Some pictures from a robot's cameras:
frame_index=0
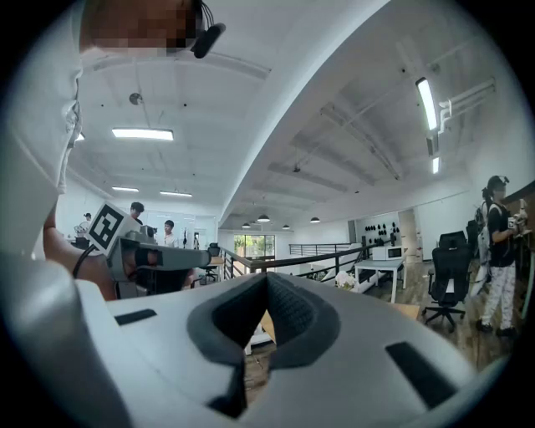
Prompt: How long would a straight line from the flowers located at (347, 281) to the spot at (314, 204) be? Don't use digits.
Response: Seven hundred fifty-eight centimetres.

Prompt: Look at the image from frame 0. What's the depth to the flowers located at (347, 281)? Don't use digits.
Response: Fifty-nine centimetres.

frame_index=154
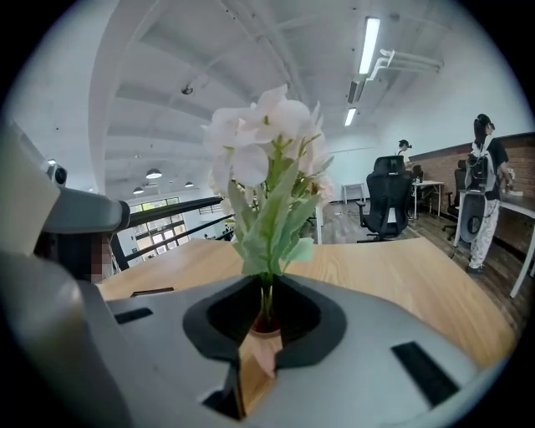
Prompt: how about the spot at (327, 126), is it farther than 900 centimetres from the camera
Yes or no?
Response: No.

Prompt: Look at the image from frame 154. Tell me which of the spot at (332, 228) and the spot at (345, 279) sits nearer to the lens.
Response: The spot at (345, 279).

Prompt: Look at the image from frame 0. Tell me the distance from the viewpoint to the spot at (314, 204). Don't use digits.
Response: Seven hundred seventy-one centimetres.

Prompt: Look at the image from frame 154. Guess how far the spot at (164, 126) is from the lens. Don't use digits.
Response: Two hundred seventy-two centimetres.

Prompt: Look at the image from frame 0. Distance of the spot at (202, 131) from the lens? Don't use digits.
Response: Two hundred forty-two centimetres.

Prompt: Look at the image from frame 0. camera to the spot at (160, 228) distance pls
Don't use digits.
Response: Four hundred thirty-eight centimetres.

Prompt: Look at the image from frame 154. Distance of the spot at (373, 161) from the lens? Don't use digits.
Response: Three hundred seventy-seven centimetres.

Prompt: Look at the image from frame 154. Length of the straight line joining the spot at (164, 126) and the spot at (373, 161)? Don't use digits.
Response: Seven hundred twenty-two centimetres.

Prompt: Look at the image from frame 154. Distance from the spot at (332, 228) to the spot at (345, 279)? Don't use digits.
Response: Two hundred thirty-nine centimetres.

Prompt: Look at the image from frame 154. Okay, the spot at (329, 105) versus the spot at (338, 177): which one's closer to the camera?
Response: The spot at (329, 105).

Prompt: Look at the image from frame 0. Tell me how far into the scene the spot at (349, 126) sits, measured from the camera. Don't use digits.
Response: One hundred ninety-five centimetres.

